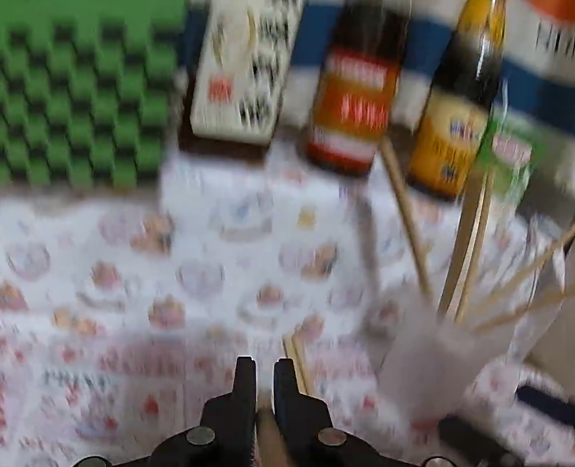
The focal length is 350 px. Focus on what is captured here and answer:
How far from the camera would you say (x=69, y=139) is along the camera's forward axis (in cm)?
15.9

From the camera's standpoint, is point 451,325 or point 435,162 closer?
point 451,325

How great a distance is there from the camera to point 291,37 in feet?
0.713

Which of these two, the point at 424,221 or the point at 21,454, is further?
the point at 424,221

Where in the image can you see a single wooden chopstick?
(282, 462)

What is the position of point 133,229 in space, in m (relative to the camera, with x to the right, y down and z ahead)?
(-0.103, -0.005, 0.221)

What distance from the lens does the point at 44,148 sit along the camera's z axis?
156 millimetres

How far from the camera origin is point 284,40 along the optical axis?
0.216 meters

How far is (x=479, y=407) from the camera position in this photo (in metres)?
0.281

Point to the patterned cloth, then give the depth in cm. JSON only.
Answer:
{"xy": [45, 296], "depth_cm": 21.7}

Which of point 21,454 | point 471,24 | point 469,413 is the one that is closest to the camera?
point 21,454

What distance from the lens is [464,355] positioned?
210mm

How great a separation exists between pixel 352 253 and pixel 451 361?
0.119m

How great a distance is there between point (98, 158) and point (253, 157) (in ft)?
0.381

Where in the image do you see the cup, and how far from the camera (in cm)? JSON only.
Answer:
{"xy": [427, 370], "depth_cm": 23.4}

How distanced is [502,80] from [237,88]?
293mm

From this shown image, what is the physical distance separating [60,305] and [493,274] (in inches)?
17.54

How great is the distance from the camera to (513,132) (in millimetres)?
303

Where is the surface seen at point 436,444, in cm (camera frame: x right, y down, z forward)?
(12.8, 16.8, 23.2)

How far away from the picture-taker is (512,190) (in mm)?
320
